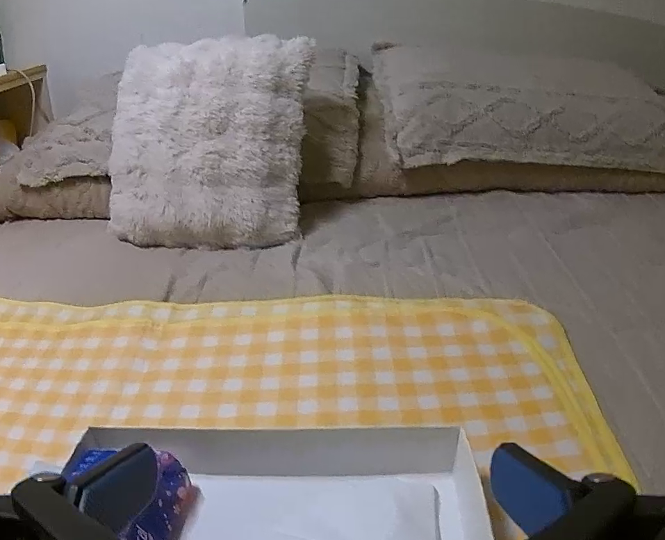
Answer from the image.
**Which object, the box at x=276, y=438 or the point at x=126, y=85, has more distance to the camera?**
That's the point at x=126, y=85.

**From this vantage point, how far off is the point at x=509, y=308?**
About 60.4 centimetres from the camera.

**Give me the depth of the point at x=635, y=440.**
Looks like 40.2 centimetres.

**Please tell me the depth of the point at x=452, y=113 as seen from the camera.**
I'd estimate 92.5 centimetres.

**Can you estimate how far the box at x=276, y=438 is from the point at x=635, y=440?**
Best guess: 32.7 centimetres.

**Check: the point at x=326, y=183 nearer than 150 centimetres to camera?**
yes

